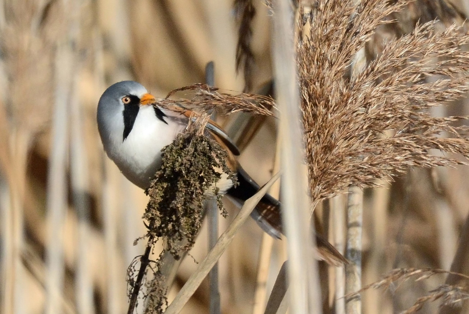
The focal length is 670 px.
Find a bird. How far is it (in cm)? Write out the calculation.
Position in the image: (158, 131)
Edge pixels: (98, 103), (345, 260)
Span in the image = √((345 - 98)² + (260 - 103)²) = 293 px
Physical span ≈ 14.5 cm
Distance from the camera = focal length × physical span / span in the image = 670 × 14.5 / 293 = 33.2 cm
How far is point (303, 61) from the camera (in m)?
0.270
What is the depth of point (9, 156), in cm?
37.3
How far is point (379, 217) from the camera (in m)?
0.394
